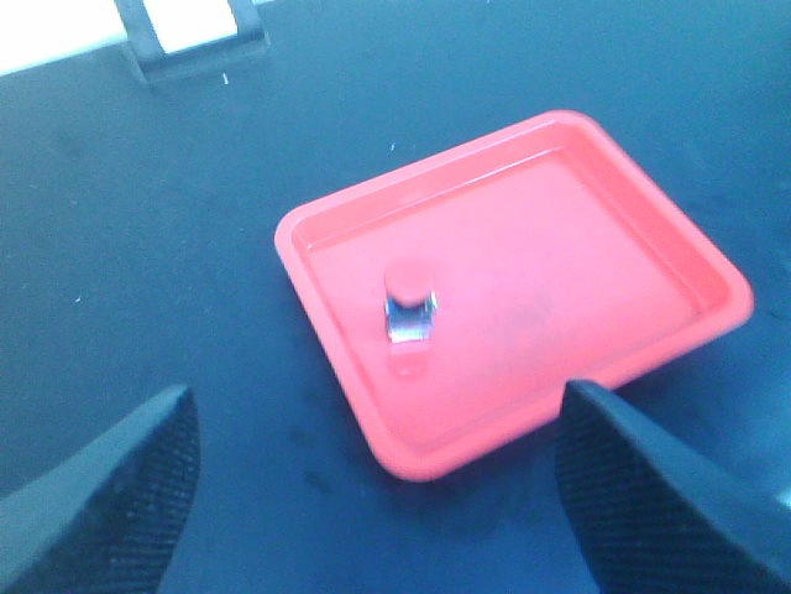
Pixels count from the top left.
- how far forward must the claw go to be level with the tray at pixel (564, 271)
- 15.5 inches
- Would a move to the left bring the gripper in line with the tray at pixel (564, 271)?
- no
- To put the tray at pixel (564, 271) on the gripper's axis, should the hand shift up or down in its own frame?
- down
